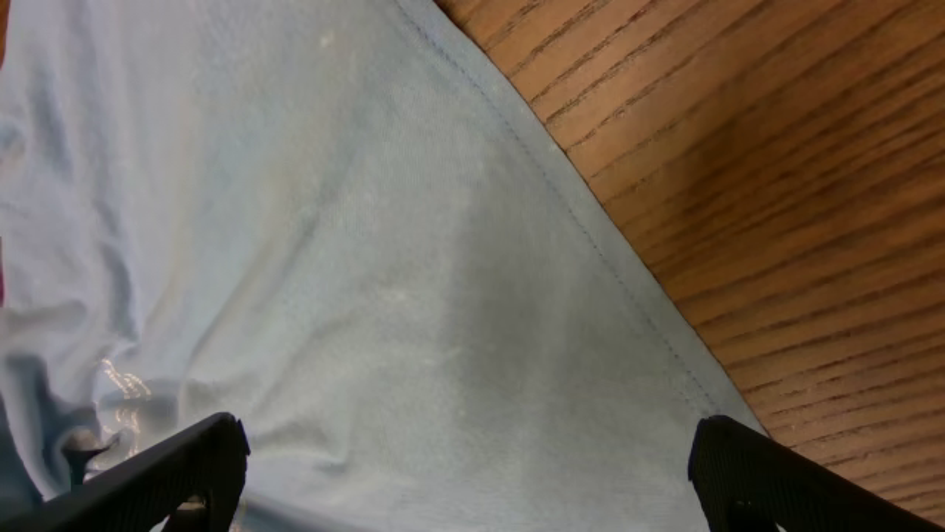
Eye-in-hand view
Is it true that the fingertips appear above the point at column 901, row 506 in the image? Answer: Yes.
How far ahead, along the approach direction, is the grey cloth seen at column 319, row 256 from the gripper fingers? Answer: Roughly 108 mm.
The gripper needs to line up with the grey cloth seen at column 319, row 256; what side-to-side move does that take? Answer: Left by 62 mm.
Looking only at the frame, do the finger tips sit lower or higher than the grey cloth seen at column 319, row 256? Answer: Lower.
